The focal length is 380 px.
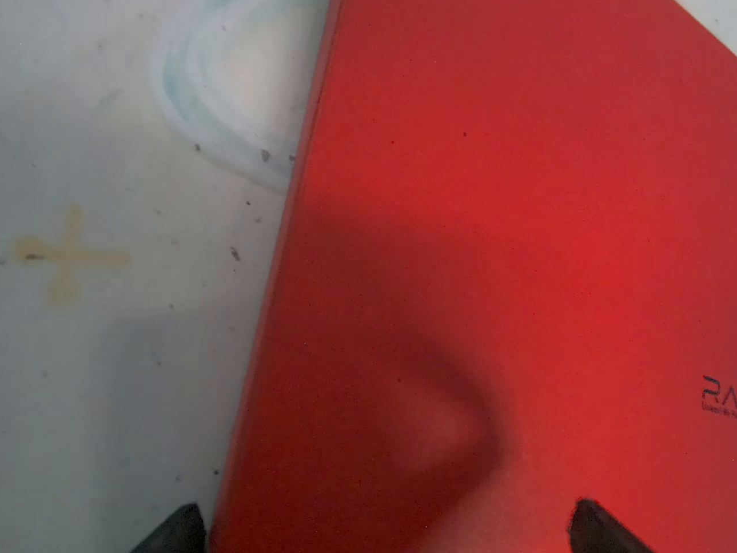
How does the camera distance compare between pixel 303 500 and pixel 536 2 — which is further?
pixel 536 2

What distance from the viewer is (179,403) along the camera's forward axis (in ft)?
0.34

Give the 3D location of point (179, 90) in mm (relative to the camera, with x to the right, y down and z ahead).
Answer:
(-53, -48, 112)

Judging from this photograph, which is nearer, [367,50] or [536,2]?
[367,50]

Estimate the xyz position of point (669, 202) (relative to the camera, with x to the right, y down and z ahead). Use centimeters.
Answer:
(12.6, -2.9, 15.6)

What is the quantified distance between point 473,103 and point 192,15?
0.09 m

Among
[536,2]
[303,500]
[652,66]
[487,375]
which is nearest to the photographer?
[303,500]

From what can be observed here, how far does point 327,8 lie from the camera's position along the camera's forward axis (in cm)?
12.8

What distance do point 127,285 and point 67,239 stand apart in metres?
0.02

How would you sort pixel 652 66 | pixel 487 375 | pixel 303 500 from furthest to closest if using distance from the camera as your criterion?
pixel 652 66 > pixel 487 375 > pixel 303 500

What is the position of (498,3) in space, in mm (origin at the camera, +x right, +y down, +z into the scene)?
(44, -86, 132)

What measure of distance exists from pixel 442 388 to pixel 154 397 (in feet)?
0.25

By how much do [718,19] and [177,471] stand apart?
1.006ft

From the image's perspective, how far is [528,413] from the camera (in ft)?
0.39

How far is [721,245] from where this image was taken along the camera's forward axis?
6.61 inches

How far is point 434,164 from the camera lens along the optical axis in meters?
0.12

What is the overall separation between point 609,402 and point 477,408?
58 millimetres

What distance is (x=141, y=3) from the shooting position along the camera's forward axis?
0.366 ft

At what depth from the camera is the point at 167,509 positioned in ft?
0.32

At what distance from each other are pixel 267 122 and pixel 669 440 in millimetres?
183

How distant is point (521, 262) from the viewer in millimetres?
124

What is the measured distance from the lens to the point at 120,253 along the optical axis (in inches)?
4.05

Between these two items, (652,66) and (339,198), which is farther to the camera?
(652,66)
